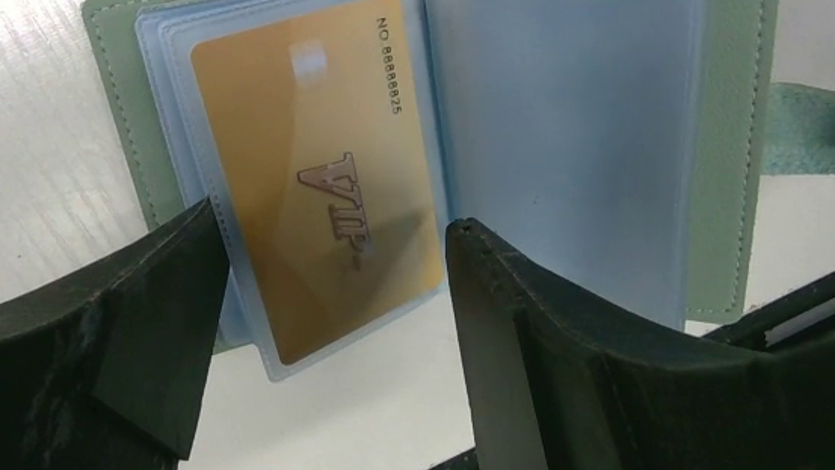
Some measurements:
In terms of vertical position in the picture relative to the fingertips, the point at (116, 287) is further down.
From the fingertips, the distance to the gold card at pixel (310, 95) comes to 3.4 centimetres.
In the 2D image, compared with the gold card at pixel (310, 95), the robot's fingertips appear lower.
